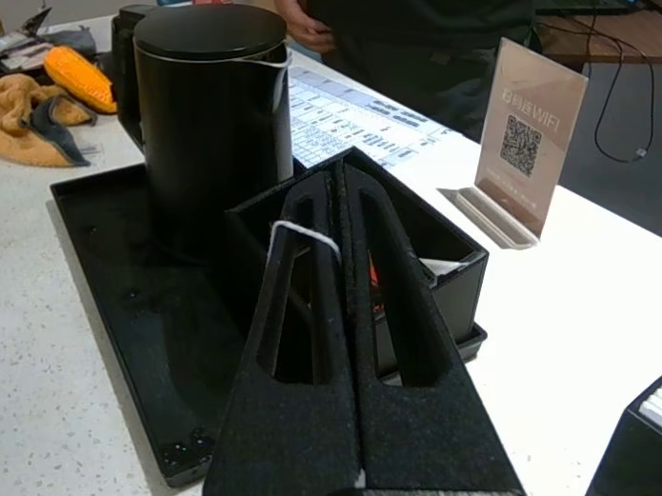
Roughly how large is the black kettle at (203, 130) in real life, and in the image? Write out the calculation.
Physical size ~ 19.6 cm
Opposite edges: (199, 6), (207, 241)
Apparent size = sqrt((207 - 199)**2 + (241 - 6)**2) = 235 px
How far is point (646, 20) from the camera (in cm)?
118.1
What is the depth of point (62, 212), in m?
0.598
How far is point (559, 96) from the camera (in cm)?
48.5
